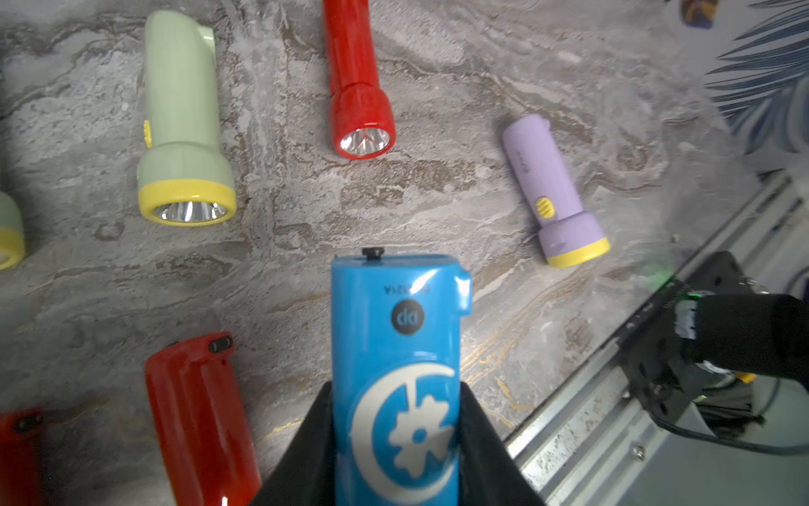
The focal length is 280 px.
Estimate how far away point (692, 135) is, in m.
0.34
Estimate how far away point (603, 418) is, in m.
0.24
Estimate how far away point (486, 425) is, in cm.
6.7
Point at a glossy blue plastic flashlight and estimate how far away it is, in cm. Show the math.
Position in the image: (400, 299)
Edge pixels: (333, 376), (459, 376)
Size in pixels = 459 − 333 = 126 px
Actual size ≈ 3.1 cm
Distance from the camera = focal length × actual size ÷ size in pixels = 280 × 3.1 ÷ 126 = 6.9 cm
